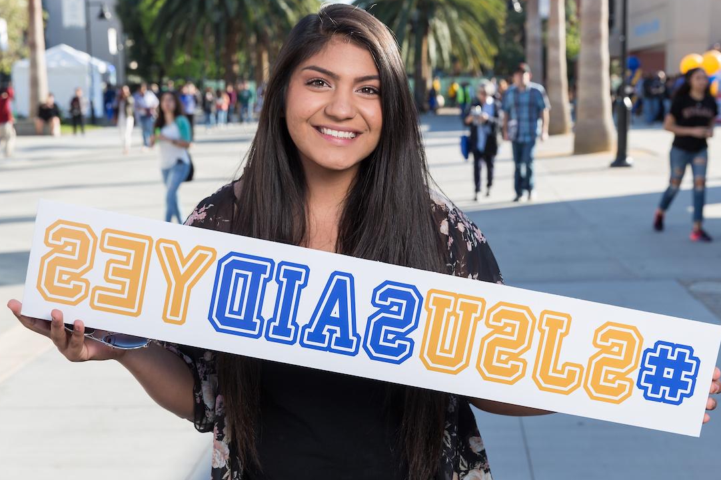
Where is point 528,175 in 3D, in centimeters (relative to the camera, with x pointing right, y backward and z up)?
(237, -1348, 91)

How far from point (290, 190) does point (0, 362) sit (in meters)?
4.86

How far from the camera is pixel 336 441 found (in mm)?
2045

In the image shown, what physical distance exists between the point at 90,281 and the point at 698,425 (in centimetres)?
140

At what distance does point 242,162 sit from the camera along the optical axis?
2.46m

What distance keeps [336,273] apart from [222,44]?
1567 inches

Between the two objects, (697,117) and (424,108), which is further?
(424,108)

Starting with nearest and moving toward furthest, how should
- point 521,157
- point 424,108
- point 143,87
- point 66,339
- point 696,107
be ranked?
point 66,339, point 696,107, point 521,157, point 143,87, point 424,108

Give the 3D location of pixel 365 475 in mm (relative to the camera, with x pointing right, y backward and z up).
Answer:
(11, -2069, -511)

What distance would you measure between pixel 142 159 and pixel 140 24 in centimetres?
4862

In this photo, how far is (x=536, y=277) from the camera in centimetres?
838

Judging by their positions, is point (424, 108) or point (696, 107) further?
point (424, 108)

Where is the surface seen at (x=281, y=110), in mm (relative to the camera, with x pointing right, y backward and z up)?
(-183, -2215, 300)

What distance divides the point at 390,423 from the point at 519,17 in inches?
2608

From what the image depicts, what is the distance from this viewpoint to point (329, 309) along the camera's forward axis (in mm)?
2115

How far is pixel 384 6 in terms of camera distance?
40.2 metres

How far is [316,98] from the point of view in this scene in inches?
82.9

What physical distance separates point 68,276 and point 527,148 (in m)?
11.4

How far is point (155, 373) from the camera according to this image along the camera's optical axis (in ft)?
6.92

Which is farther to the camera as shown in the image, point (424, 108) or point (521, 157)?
point (424, 108)

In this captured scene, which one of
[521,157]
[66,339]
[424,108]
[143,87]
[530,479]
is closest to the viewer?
[66,339]

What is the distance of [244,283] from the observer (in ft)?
6.93

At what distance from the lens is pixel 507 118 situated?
1354 cm
